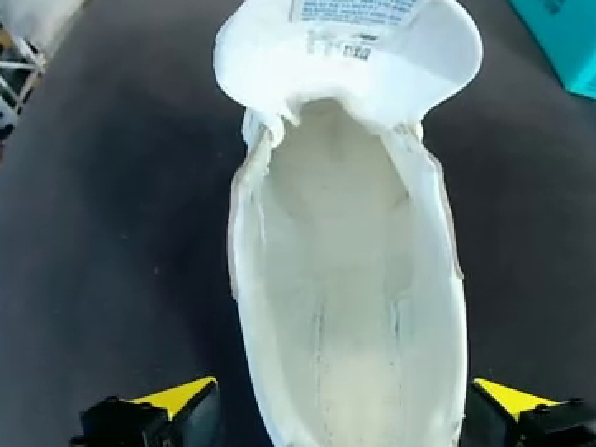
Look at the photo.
Point (519, 116) is at a depth of 25.7 cm.
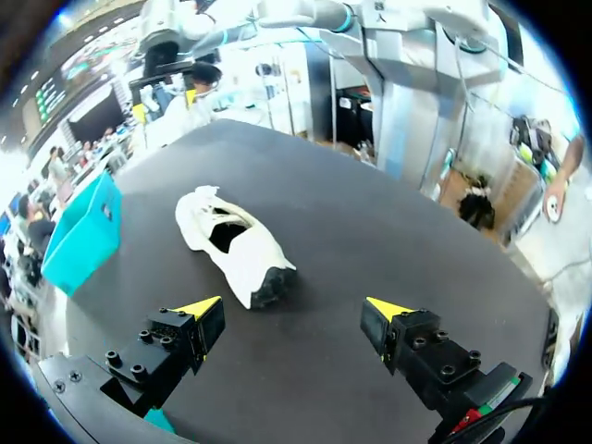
Point (434, 308) is at a depth of 21.5 cm.
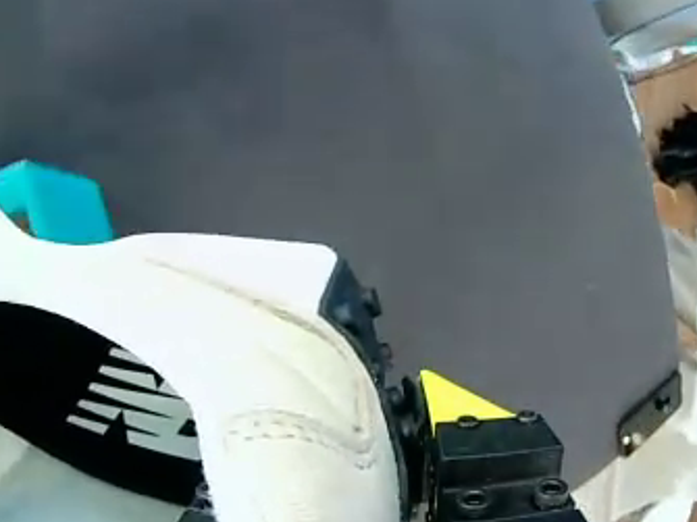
Point (641, 477) is at a depth of 101.2 cm.
